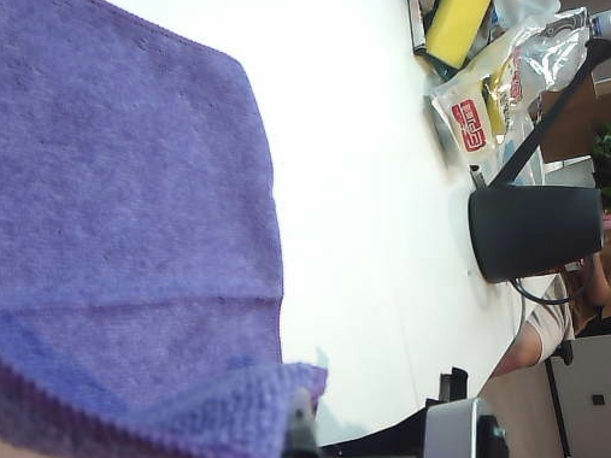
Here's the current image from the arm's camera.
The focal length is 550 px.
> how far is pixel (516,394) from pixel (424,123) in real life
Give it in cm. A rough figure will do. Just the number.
329
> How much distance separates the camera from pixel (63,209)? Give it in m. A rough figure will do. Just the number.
0.24
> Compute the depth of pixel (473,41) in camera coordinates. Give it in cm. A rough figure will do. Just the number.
72
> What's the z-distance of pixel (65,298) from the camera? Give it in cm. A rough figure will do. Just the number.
24
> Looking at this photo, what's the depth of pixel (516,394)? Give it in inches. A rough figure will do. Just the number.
138
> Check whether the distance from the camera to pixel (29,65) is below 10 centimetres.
No
